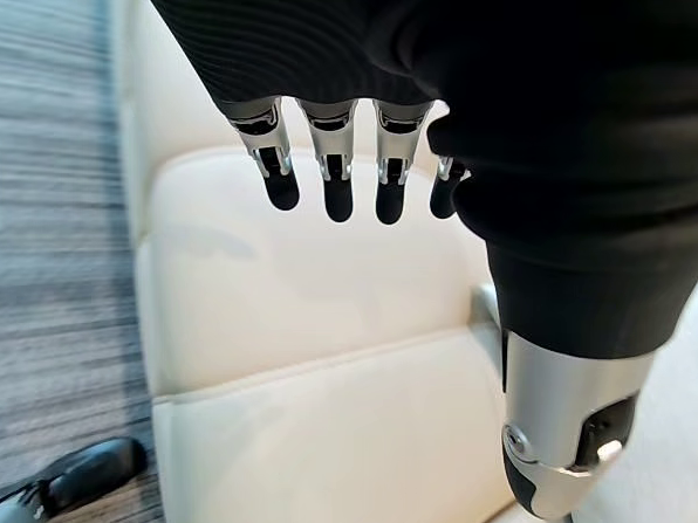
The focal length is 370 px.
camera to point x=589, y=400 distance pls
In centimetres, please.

6.0 cm.

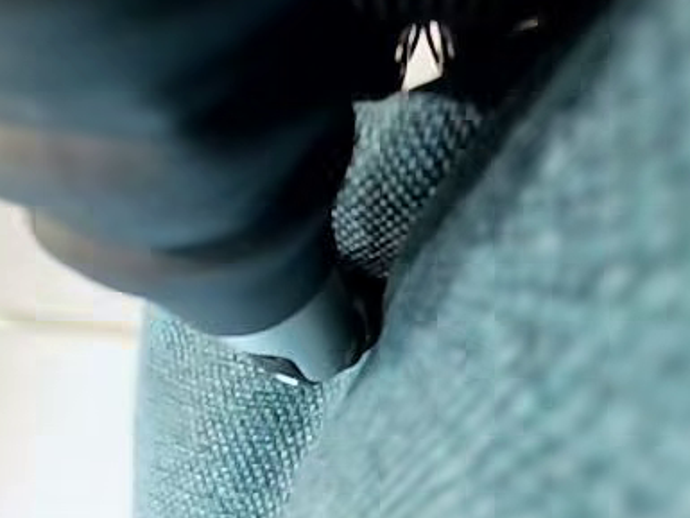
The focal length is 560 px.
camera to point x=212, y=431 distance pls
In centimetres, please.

12.1 cm.

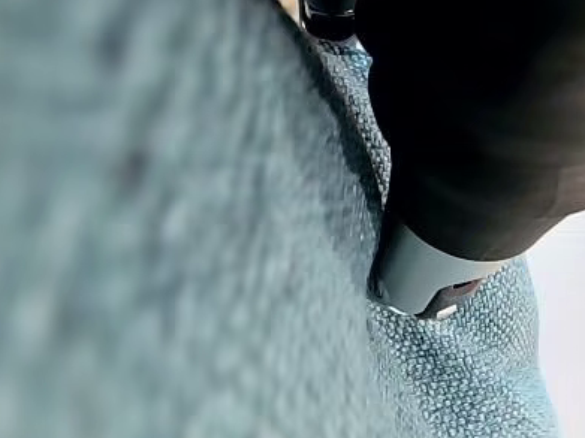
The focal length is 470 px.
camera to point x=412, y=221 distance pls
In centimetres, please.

7.7 cm.

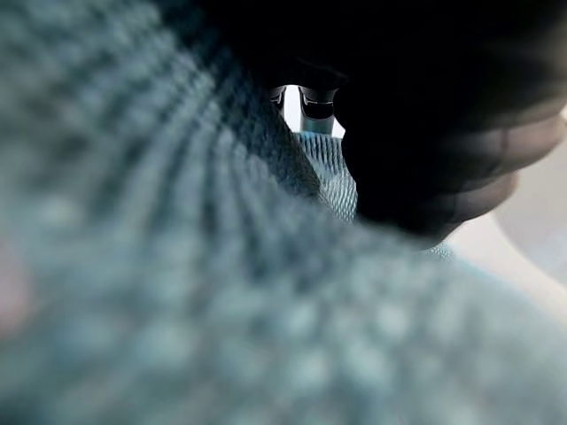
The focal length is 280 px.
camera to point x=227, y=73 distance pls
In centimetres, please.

7.8 cm.

